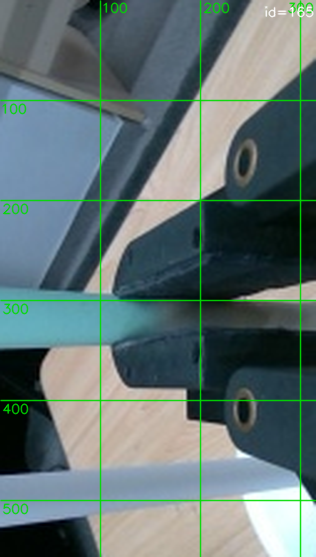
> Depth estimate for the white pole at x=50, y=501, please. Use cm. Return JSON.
{"value_cm": 19.5}
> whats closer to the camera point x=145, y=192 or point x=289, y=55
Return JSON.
{"value": "point x=289, y=55"}
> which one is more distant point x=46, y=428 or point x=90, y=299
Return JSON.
{"value": "point x=46, y=428"}
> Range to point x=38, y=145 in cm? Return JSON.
{"value_cm": 151.0}
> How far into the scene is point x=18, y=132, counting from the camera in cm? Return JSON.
{"value_cm": 146.5}
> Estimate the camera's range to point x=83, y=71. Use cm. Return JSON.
{"value_cm": 161.9}
